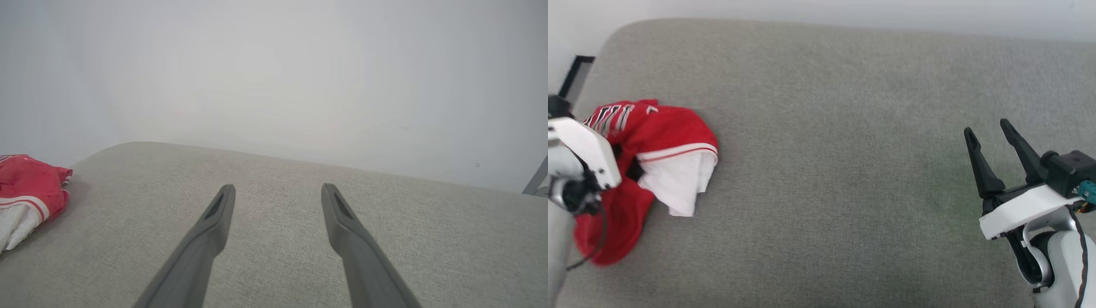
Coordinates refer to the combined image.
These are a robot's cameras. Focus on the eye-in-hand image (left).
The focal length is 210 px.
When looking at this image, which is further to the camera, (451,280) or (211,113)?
(211,113)

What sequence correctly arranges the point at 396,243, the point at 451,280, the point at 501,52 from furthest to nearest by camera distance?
the point at 501,52 → the point at 396,243 → the point at 451,280

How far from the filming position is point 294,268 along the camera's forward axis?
0.21 m

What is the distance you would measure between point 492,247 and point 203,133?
0.65 metres

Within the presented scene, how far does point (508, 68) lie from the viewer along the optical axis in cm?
33.3

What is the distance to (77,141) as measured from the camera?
83.3 centimetres

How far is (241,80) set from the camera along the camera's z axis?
0.52 meters

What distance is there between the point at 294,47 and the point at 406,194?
34.1 cm

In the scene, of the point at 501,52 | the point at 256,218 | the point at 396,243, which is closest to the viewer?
the point at 396,243

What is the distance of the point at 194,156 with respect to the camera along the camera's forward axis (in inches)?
17.51

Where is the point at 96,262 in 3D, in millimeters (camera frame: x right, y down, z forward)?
(-205, 127, 241)

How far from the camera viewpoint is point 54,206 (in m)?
0.29

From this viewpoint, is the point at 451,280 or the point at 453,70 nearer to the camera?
the point at 451,280

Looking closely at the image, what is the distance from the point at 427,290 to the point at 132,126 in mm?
904

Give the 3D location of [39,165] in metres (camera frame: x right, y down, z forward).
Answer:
(-0.366, 0.019, 0.319)

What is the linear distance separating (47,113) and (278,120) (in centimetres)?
85.3

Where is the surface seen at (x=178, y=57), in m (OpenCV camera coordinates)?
(-0.240, -0.245, 0.541)

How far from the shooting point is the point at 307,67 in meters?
0.45

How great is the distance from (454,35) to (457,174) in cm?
28.3

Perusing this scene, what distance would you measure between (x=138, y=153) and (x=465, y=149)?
0.71 meters

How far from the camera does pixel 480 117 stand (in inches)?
15.09

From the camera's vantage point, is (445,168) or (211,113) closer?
(445,168)

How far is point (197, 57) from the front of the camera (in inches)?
20.54
